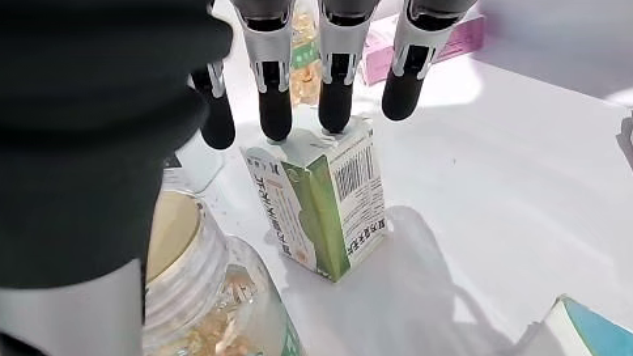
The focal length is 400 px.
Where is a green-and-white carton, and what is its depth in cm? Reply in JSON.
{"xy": [315, 179], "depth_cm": 15.6}
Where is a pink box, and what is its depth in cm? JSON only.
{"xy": [467, 37], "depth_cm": 34.4}
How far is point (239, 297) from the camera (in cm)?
10.7
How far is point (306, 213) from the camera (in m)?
0.170
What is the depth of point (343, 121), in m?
0.159
